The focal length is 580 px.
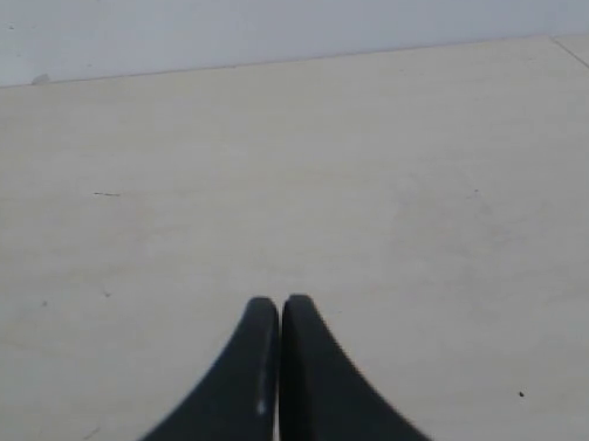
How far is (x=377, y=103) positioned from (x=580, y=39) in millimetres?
273

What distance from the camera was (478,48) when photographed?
65.1 cm

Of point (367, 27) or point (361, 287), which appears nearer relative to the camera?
point (361, 287)

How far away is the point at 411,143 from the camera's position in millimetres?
500

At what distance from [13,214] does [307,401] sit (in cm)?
43.4

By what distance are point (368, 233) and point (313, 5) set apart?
0.318 m

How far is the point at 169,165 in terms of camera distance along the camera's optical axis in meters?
0.496

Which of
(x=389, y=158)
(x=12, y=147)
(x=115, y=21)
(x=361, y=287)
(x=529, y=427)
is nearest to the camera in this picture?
(x=529, y=427)

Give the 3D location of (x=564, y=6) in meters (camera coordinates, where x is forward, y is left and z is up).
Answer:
(0.641, -0.301, 0.239)

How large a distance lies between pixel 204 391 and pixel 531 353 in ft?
0.927

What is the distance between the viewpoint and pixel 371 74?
2.021 ft

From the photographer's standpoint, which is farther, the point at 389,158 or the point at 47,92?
the point at 47,92

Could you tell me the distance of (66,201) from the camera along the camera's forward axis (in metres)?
0.463

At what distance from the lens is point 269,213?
434 millimetres

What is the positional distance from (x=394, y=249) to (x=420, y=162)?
0.370ft

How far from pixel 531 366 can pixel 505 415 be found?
36mm

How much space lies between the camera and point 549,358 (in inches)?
12.59

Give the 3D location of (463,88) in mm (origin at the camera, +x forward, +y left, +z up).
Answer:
(576, -169, 133)

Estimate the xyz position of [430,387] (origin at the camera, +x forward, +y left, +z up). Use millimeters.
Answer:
(310, -71, -87)

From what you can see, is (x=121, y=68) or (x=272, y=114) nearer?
(x=272, y=114)

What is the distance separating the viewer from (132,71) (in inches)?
25.41

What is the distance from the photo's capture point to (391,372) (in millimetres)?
318

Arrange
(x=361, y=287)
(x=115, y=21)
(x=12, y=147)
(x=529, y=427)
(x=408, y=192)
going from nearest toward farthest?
1. (x=529, y=427)
2. (x=361, y=287)
3. (x=408, y=192)
4. (x=12, y=147)
5. (x=115, y=21)
